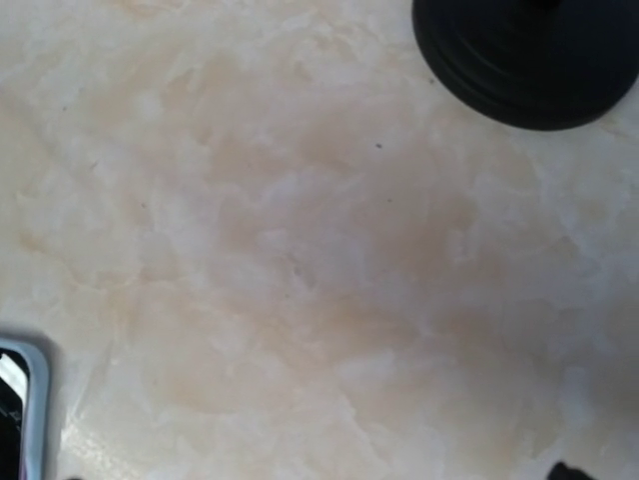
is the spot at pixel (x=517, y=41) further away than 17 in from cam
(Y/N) N.
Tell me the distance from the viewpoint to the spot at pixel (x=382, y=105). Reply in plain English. I'd say 8.6 in.
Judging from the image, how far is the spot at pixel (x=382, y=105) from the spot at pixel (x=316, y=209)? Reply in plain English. About 2.2 in apart.
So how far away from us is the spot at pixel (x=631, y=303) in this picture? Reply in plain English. It's roughly 7.7 in from the lens.
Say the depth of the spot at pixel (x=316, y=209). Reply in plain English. Approximately 8.4 in.
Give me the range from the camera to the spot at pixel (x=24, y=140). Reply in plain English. Around 9.1 in.
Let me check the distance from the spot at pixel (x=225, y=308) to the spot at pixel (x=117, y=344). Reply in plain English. It's about 2.0 in.
